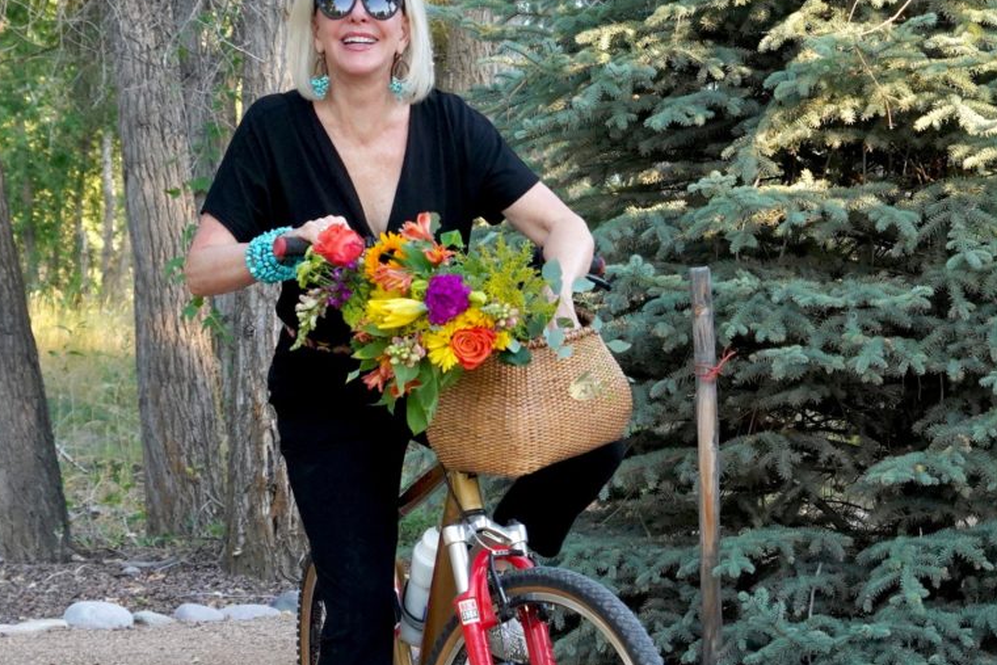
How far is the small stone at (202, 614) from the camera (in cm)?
845.3
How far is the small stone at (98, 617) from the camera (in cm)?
840.6
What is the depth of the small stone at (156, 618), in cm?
838.3
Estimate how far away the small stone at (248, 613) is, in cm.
850.0
